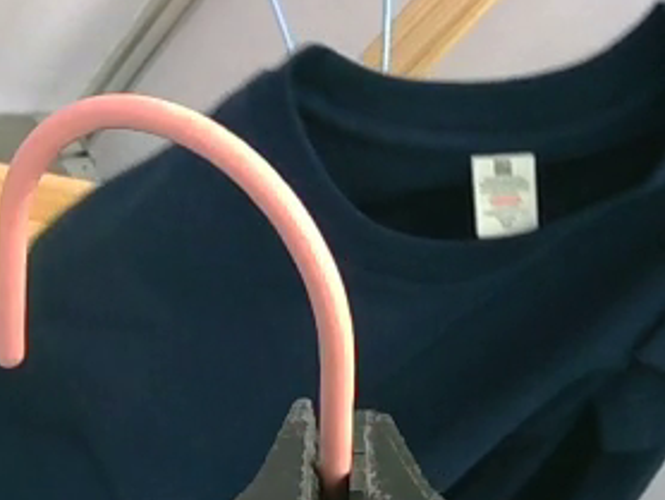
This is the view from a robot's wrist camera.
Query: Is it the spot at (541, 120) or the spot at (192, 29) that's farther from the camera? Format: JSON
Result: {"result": "spot at (192, 29)"}
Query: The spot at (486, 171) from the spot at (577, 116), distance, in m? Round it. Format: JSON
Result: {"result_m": 0.04}
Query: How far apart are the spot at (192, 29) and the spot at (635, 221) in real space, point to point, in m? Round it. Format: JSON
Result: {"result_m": 0.70}
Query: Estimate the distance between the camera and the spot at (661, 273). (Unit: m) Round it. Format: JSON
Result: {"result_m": 0.36}
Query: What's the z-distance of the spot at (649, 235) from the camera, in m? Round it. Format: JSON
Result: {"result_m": 0.36}
